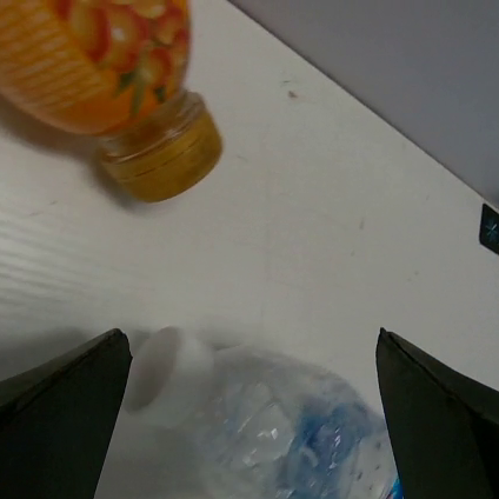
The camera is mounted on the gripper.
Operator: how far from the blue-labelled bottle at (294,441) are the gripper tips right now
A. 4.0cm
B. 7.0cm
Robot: A
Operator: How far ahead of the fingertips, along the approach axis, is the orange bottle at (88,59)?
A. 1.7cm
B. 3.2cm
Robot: B
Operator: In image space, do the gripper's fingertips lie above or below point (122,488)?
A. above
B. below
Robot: A
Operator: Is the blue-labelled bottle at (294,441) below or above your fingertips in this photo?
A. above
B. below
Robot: B
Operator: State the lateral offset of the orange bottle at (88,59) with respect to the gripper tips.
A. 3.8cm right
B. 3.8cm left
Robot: B
